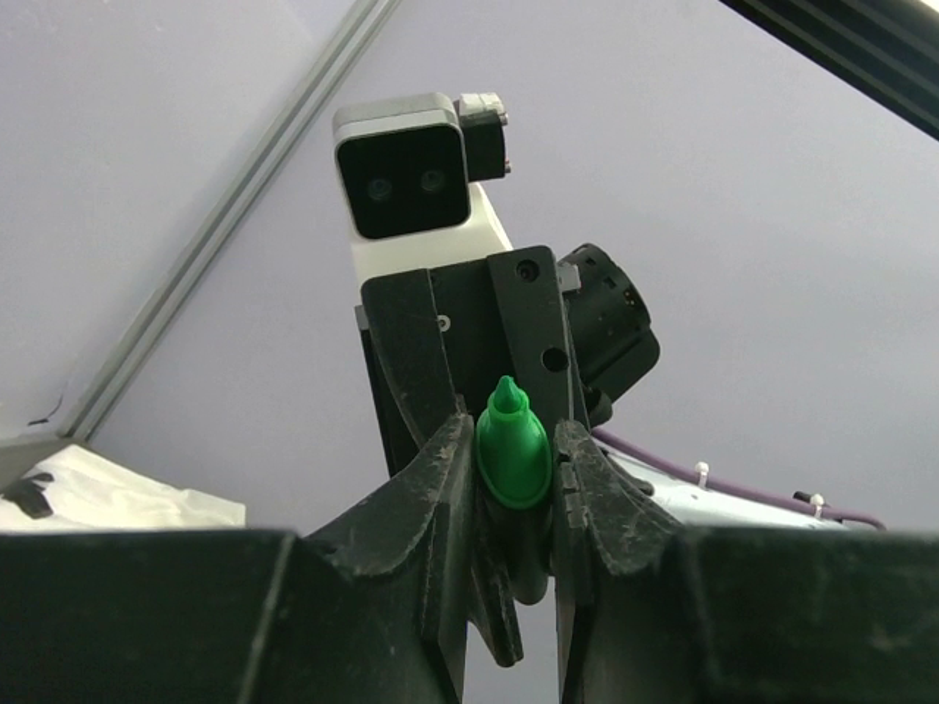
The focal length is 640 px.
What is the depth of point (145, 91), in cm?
60.5
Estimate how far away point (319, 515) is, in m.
0.808
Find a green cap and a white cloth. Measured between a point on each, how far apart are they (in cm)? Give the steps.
Green cap: at (509, 439), depth ~ 12.9 cm
White cloth: at (99, 497), depth ~ 66.5 cm
Difference in the image plane ~ 46.4 cm
Depth difference = 66.5 - 12.9 = 53.6 cm
Total distance = sqrt(difference in the image plane**2 + depth difference**2) = sqrt(46.4**2 + 53.6**2) = 70.9 cm
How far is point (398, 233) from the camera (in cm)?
22.7
